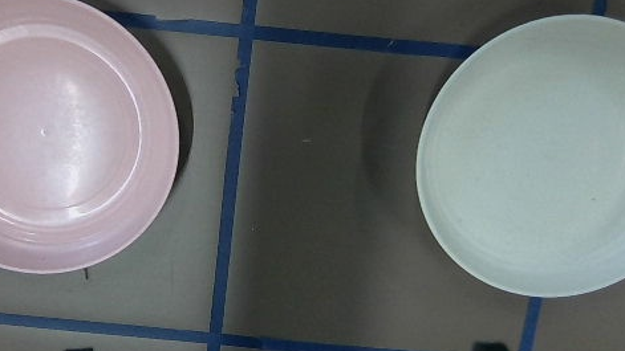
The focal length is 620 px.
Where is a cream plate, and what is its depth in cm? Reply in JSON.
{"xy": [539, 174], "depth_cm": 44.7}
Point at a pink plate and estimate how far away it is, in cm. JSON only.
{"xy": [33, 130], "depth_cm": 45.3}
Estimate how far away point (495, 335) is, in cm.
48.2
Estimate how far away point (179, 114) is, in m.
0.45
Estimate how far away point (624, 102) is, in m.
0.43
